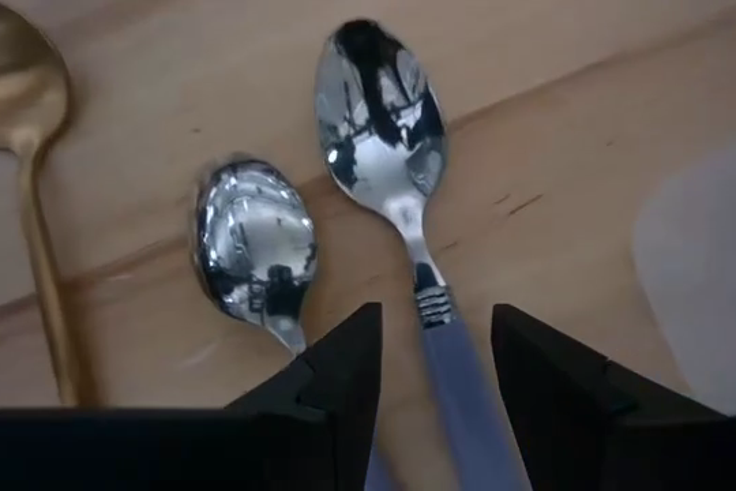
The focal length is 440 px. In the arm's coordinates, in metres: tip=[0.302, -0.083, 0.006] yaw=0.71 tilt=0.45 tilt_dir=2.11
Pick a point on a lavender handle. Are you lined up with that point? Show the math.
Lavender handle: pixel (479, 437)
Where the gripper would land: (435, 323)
Error right in the picture ≈ 0.012 m
Error up in the picture ≈ -0.030 m
Picture right, in the arm's axes = (cos(yaw), sin(yaw)) = (cos(0.71), sin(0.71)) = (0.758, 0.652)
Picture up, in the arm's axes = (-sin(yaw), cos(yaw)) = (-0.652, 0.758)
Move = error right * picture right + error up * picture up = 0.012 * (0.758, 0.652) + (-0.030) * (-0.652, 0.758) = (0.029, -0.015) m
Target = tip + move = (0.302, -0.083) + (0.029, -0.015) = (0.331, -0.098) m
Distance to move = sqrt(0.029^2 + (-0.015)^2) = 0.033 m
Lined up (within 0.02 m)? 0.033 >= 0.02, so no
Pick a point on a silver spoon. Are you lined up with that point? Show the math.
Silver spoon: pixel (255, 244)
Where the gripper would land: (435, 323)
Error right in the picture ≈ -0.048 m
Error up in the picture ≈ 0.021 m
Picture right, in the arm's axes = (cos(yaw), sin(yaw)) = (cos(0.71), sin(0.71)) = (0.758, 0.652)
Picture up, in the arm's axes = (-sin(yaw), cos(yaw)) = (-0.652, 0.758)
Move = error right * picture right + error up * picture up = -0.048 * (0.758, 0.652) + 0.021 * (-0.652, 0.758) = (-0.050, -0.015) m
Target = tip + move = (0.302, -0.083) + (-0.050, -0.015) = (0.252, -0.098) m
Distance to move = sqrt((-0.050)^2 + (-0.015)^2) = 0.052 m
Lined up (within 0.02 m)? 0.052 >= 0.02, so no
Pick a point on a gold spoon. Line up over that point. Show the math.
Gold spoon: pixel (15, 75)
Where the gripper would land: (435, 323)
Error right in the picture ≈ -0.117 m
Error up in the picture ≈ 0.068 m
Picture right, in the arm's axes = (cos(yaw), sin(yaw)) = (cos(0.71), sin(0.71)) = (0.758, 0.652)
Picture up, in the arm's axes = (-sin(yaw), cos(yaw)) = (-0.652, 0.758)
Move = error right * picture right + error up * picture up = -0.117 * (0.758, 0.652) + 0.068 * (-0.652, 0.758) = (-0.133, -0.025) m
Target = tip + move = (0.302, -0.083) + (-0.133, -0.025) = (0.169, -0.108) m
Distance to move = sqrt((-0.133)^2 + (-0.025)^2) = 0.135 m
Lined up before the move (within 0.02 m)? 0.135 >= 0.02, so no
